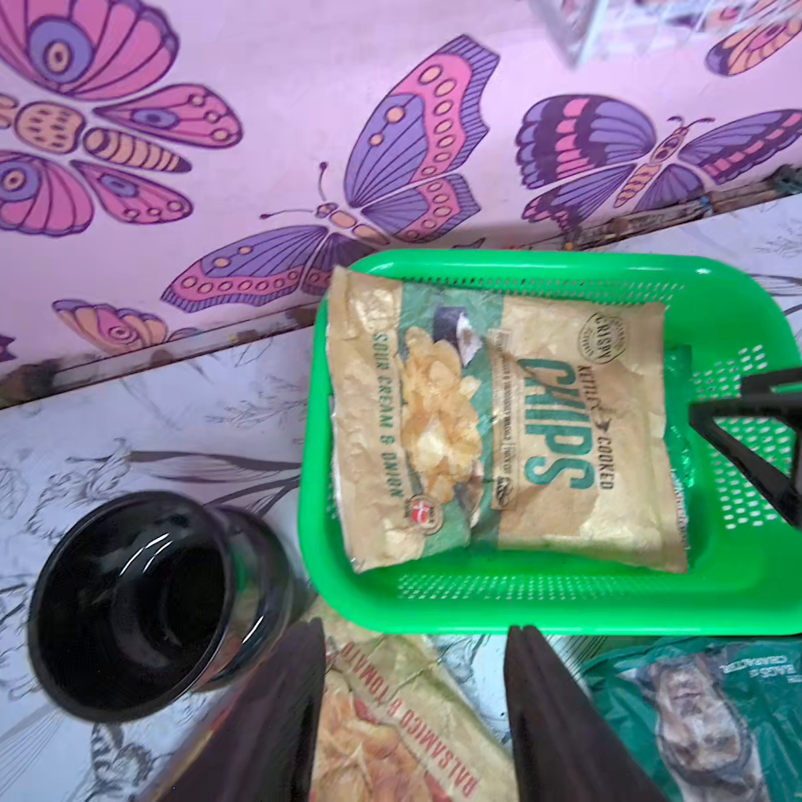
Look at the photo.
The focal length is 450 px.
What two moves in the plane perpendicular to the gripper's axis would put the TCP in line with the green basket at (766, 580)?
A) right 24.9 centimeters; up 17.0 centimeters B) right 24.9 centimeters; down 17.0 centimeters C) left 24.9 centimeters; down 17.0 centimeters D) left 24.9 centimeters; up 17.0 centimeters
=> B
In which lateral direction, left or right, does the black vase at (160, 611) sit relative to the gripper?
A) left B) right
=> A
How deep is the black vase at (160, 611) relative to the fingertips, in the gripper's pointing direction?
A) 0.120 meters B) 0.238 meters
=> A
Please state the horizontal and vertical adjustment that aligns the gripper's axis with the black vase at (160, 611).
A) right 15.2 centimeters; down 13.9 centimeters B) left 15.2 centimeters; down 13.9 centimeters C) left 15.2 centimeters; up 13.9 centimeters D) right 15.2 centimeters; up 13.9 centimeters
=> B
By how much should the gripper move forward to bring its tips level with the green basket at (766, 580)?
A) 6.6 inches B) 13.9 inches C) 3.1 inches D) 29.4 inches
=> A
